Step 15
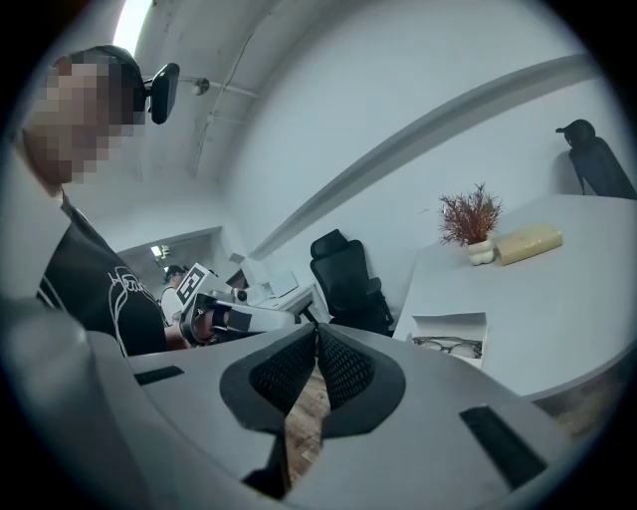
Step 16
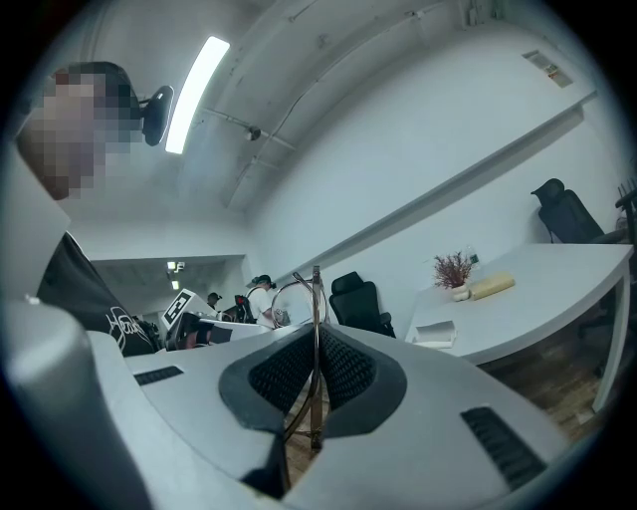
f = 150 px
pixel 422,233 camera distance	118.0 centimeters.
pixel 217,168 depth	202.5 centimeters.
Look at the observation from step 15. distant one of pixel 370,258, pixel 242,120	Pixel 242,120.
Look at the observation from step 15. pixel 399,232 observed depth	101.8 centimeters.
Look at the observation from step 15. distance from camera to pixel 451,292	36.7 centimeters.
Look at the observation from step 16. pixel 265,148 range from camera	188.6 centimeters.
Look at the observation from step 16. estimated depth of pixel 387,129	116.1 centimeters.
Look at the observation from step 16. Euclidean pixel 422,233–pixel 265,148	227.7 centimeters.
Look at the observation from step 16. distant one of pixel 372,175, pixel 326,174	Pixel 326,174.
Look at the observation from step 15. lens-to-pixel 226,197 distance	232.7 centimeters.
